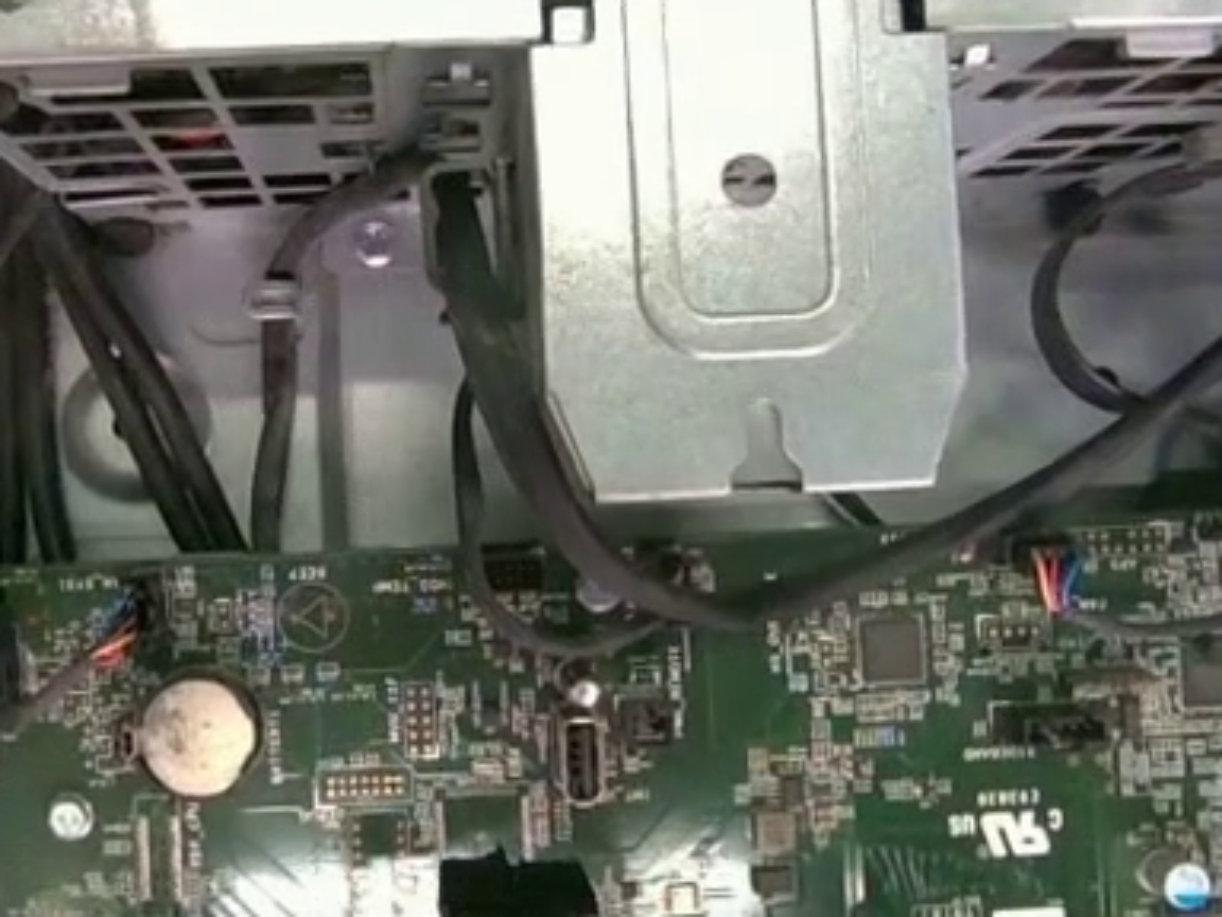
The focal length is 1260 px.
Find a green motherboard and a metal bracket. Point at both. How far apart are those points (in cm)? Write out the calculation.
Green motherboard: pixel (927, 794), depth ≈ 22.5 cm
Metal bracket: pixel (743, 135), depth ≈ 14.4 cm
Gap in the image plane ≈ 11.2 cm
Depth gap = 22.5 − 14.4 = 8.1 cm
Distance = √(gap in the image plane² + depth gap²) = √(11.2² + 8.1²) = 13.8 cm
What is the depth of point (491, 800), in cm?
22.3
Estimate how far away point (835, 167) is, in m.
0.144
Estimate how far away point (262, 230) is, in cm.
24.0
